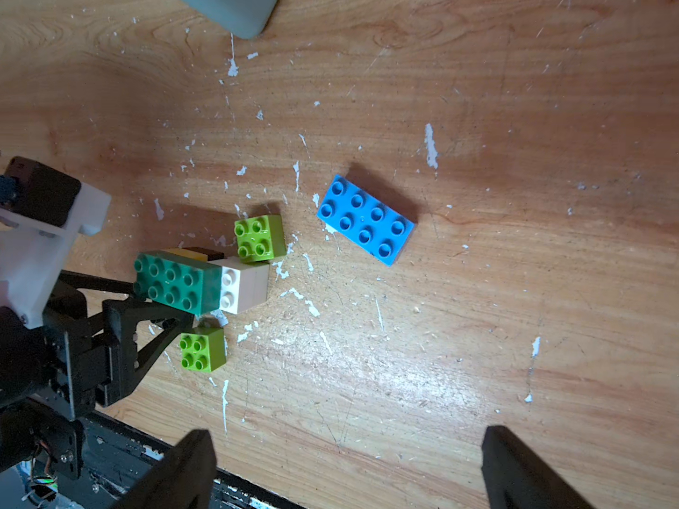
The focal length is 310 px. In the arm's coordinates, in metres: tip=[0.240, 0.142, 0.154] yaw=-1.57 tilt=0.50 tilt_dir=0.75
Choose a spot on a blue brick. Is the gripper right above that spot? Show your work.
Blue brick: at (352, 211)
Spot straight below the gripper: (418, 321)
Error right in the image: about -0.043 m
Error up in the image: about 0.073 m
Image right, in the arm's axes = (cos(yaw), sin(yaw)) = (cos(-1.57), sin(-1.57)) = (0.001, -1.000)
Image up, in the arm's axes = (-sin(yaw), cos(yaw)) = (1.000, 0.001)
Move = error right * image right + error up * image up = -0.043 * (0.001, -1.000) + 0.073 * (1.000, 0.001) = (0.073, 0.043) m
Target = tip + move = (0.240, 0.142) + (0.073, 0.043) = (0.313, 0.185) m
Distance to move = sqrt(0.073^2 + 0.043^2) = 0.085 m
Lined up (within 0.02 m)? 0.085 >= 0.02, so no
